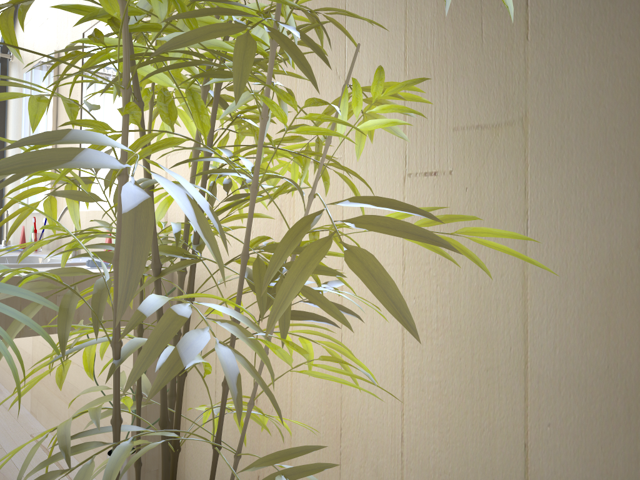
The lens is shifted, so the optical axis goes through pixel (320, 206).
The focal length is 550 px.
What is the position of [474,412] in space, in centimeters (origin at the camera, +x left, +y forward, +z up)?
(-28, 99, -37)

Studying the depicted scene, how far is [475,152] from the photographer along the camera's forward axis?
1.00 m

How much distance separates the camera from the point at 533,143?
919 millimetres

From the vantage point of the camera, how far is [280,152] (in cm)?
87

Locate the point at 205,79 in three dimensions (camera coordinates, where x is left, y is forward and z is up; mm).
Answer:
(163, 784, 181)

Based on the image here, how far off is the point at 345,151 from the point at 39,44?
2783 mm

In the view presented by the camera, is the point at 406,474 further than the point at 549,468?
Yes

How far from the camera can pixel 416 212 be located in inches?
20.6

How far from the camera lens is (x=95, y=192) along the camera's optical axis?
2489 mm

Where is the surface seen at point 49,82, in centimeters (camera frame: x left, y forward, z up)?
(147, 300, 67)

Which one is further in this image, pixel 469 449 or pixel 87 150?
pixel 469 449

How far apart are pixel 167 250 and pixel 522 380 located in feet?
2.02

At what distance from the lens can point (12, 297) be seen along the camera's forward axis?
5.13ft

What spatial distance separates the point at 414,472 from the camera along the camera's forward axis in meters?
1.09

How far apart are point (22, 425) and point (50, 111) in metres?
1.58

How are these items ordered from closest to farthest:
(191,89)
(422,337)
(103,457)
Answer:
(191,89) < (422,337) < (103,457)

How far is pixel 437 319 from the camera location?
3.46 feet

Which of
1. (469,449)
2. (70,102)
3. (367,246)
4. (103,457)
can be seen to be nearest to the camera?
(70,102)

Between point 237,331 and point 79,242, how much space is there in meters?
0.27

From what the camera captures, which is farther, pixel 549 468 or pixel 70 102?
pixel 549 468

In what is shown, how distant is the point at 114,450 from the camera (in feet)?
1.93

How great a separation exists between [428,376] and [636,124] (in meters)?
0.58

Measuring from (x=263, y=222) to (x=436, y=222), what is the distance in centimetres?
89
